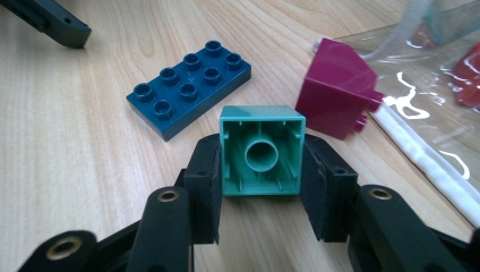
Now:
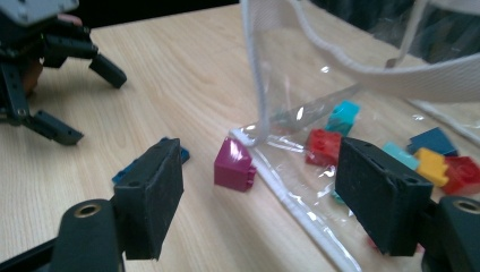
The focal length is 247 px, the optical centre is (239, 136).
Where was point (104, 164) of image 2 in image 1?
[120, 78]
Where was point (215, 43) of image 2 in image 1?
out of view
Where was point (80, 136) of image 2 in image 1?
[87, 31]
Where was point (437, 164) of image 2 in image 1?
out of view
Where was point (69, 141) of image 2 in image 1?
[69, 36]
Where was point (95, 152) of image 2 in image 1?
[109, 60]
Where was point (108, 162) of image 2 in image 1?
[125, 75]
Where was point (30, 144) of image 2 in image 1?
[22, 43]
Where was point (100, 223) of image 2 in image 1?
on the gripper
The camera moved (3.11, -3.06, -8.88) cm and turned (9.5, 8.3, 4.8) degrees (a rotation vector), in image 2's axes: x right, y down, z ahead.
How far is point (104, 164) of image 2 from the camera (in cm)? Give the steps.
Match in image 1: (120, 78)
Lens distortion: small
Corrected for the turn = (120, 78) rotated by (-9.5, -8.3, -4.8) degrees = (73, 129)
Disparity in y = 129 − 164 = -35 px
Pixels from centre = 129 − 136 = -7 px
Depth = (focal length × move down − pixels from centre × move ahead) ÷ disparity = (247 × (-3.06) − (-7) × (-8.88)) ÷ (-35) = (-755.82 − 62.16) ÷ (-35) = -817.98 ÷ (-35) = 23.4 cm
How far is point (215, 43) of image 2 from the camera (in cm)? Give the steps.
Match in image 1: out of view, so can't triangulate
Estimated depth ≈ 39.7 cm
